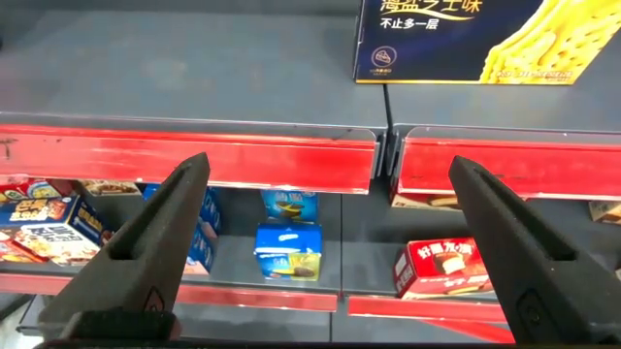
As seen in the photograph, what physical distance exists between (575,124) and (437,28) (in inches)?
4.36

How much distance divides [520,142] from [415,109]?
6.9 centimetres

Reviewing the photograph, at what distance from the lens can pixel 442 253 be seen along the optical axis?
18.45 inches

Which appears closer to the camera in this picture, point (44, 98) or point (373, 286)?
point (44, 98)

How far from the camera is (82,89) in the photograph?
234mm

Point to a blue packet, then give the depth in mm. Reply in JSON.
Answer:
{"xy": [289, 246], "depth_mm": 460}

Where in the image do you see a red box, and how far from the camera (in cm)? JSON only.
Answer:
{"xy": [441, 269], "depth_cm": 45.8}

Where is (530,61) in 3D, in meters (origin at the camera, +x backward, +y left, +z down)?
(-0.213, -0.151, -0.077)

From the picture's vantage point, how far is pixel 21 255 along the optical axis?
0.546 metres

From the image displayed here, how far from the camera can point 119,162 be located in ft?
0.742

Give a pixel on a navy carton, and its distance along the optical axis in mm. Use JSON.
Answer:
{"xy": [495, 39], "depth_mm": 202}

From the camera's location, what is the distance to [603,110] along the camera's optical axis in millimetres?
211

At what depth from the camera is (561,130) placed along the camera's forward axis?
201 millimetres

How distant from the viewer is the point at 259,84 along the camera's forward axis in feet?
0.770

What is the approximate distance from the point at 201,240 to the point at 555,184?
0.466 metres

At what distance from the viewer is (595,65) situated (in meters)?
0.240

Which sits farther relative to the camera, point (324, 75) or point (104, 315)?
point (324, 75)

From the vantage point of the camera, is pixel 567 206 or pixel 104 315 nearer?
pixel 104 315

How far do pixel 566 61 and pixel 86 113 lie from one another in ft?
1.086

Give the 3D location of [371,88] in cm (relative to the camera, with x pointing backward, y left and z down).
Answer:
(-23.2, -4.5, -6.3)
